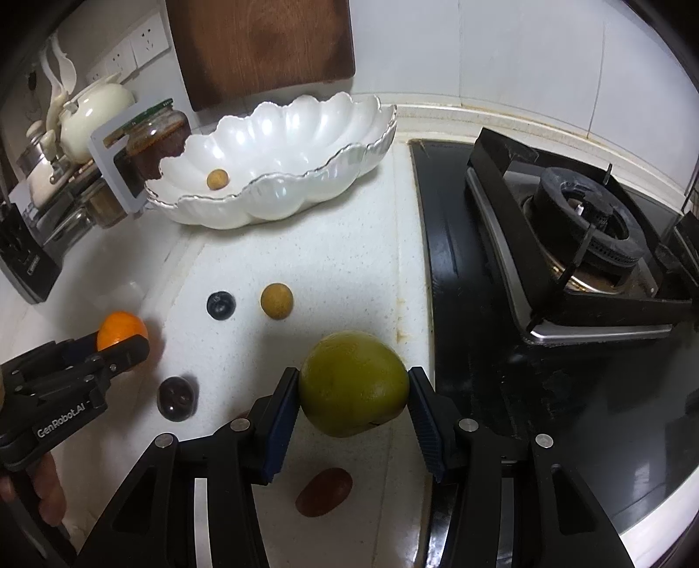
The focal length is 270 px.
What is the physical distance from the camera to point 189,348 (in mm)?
172

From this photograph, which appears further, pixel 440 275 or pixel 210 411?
pixel 440 275

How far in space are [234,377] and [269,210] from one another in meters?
0.12

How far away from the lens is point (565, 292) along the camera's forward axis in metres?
0.11

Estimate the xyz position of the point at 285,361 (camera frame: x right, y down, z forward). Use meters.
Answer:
(-0.041, 0.038, 0.160)

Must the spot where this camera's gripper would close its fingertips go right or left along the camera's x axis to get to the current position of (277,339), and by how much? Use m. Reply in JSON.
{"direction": "left", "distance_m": 0.050}

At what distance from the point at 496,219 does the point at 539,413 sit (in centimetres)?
14.8

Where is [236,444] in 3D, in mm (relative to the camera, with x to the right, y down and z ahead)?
(-33, 41, 64)

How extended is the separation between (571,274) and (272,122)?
1.331 feet

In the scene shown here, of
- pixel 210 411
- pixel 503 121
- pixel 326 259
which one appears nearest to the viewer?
pixel 210 411

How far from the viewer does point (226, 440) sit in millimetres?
64

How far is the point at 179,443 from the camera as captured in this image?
0.06 metres

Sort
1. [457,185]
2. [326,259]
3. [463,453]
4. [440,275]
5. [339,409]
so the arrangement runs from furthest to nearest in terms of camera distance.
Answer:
[457,185] → [326,259] → [440,275] → [339,409] → [463,453]

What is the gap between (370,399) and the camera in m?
0.09

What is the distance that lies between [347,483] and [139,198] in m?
0.46

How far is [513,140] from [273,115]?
325mm

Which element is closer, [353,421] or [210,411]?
[353,421]

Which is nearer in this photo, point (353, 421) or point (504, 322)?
point (353, 421)

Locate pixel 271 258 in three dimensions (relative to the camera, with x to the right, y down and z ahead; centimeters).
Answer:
(-6.7, -3.4, 21.3)

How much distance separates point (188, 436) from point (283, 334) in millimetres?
97

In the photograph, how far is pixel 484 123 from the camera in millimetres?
310

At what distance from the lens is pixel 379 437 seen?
129mm

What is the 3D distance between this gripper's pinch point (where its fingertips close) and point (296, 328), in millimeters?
60

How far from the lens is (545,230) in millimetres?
172

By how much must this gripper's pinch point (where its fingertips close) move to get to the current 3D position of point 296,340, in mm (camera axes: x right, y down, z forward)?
(-37, -11, 38)

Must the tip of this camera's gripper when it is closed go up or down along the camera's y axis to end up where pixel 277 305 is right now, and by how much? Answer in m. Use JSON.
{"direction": "up", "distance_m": 0.033}

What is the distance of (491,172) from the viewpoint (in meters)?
0.19
